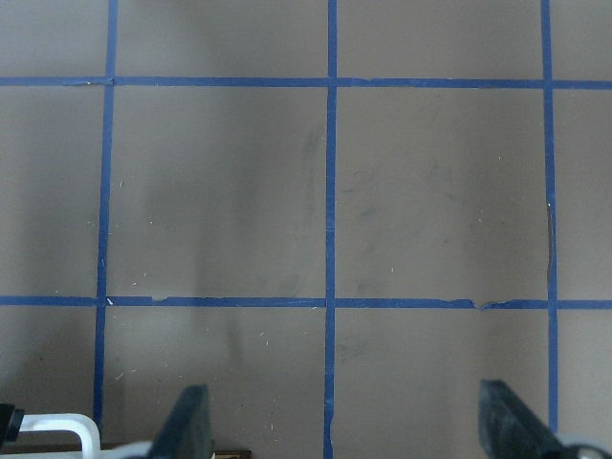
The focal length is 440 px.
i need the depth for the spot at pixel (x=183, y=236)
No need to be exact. 48 cm
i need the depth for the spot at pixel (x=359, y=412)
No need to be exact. 47 cm
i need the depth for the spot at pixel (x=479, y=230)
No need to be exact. 48 cm
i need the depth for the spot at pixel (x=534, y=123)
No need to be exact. 48 cm
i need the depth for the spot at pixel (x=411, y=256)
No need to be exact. 48 cm
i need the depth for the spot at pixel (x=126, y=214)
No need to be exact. 48 cm
